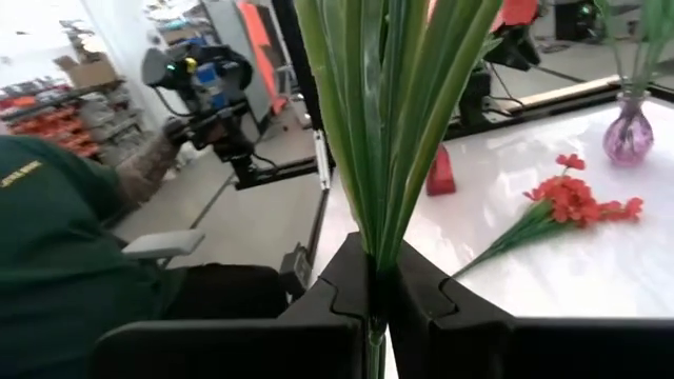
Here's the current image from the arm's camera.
From where this photo was taken, how far away is pixel (614, 235)?
[A] 44.4 cm
[B] 29.7 cm
A
What's the camera depth reading for pixel (230, 92)?
[A] 78.6 cm
[B] 54.0 cm
A
Please estimate how far pixel (153, 205) lies from pixel (532, 107).
[A] 358.5 cm
[B] 532.1 cm
A
What's the distance to pixel (234, 121) from the camera position?
[A] 49.2 cm
[B] 78.2 cm
[C] 124.5 cm
B
How far is pixel (230, 92) away from pixel (47, 123)?
[A] 118.0 cm
[B] 342.3 cm
[C] 240.0 cm
[D] 168.3 cm
B
